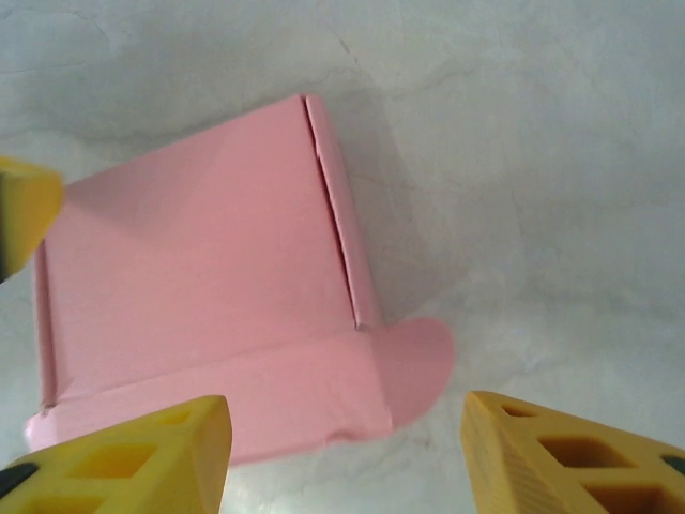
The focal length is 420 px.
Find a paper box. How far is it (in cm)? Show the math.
Position in the image: (203, 270)
Endpoints: (147, 155), (267, 457)
Span in the image = sqrt((267 - 147)^2 + (457 - 155)^2) = 325 px
Physical span: about 14.1 cm
Distance from the camera = focal length * physical span / span in the image = 420 * 14.1 / 325 = 18.2 cm
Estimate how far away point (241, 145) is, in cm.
18.2
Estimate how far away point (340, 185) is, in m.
0.182
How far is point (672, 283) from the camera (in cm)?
16.7
